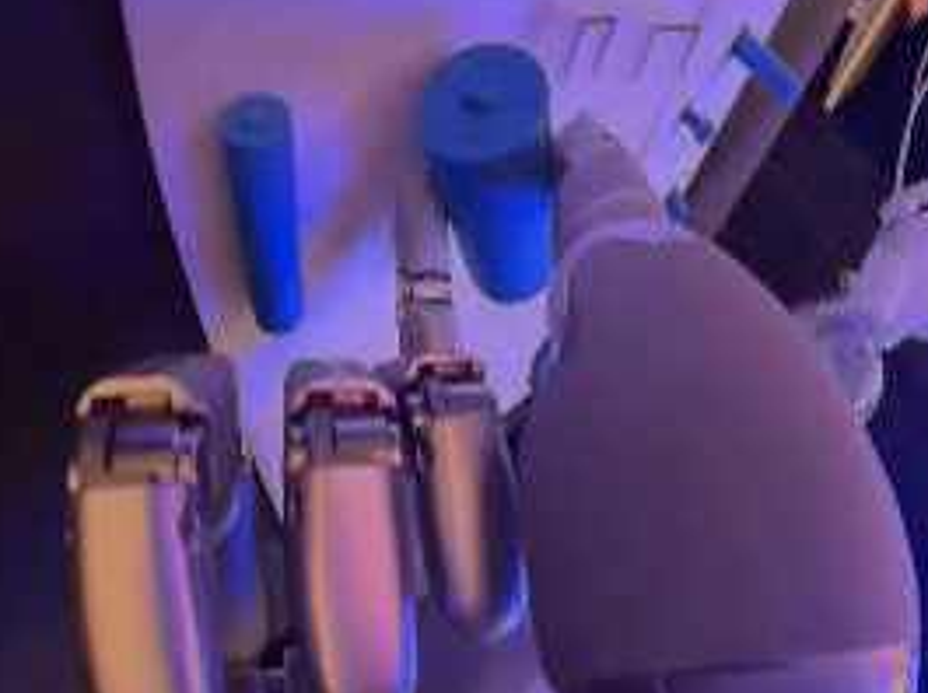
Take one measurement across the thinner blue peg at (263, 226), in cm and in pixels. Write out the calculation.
Actual span: about 4.8 cm
Endpoints: (254, 95), (271, 332)
Span in the image = sqrt((271 - 254)^2 + (332 - 95)^2) = 238 px
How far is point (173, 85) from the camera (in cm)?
7.2
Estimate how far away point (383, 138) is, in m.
0.121
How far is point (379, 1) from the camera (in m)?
0.095
